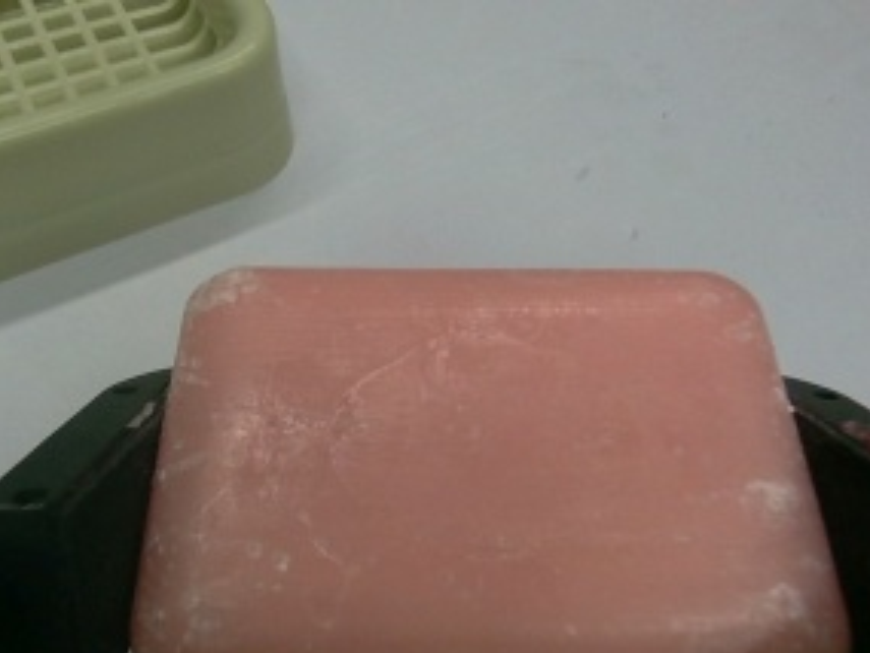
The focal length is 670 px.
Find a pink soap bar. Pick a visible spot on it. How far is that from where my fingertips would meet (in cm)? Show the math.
Where the fingertips would meet: at (453, 410), depth: about 11.4 cm
Pink soap bar: at (483, 511), depth: about 6.9 cm
Ahead = object depth - fingertip depth = 6.9 - 11.4 = -4.5 cm
Right of the fingertips: about -0.1 cm
Down from the fingertips: about 0.8 cm
Total distance = sqrt(ahead^2 + right^2 + down^2) = sqrt((-4.5)^2 + (-0.1)^2 + 0.8^2) = 4.6 cm
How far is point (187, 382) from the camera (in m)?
0.08
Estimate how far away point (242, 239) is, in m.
0.15
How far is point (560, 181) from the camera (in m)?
0.17
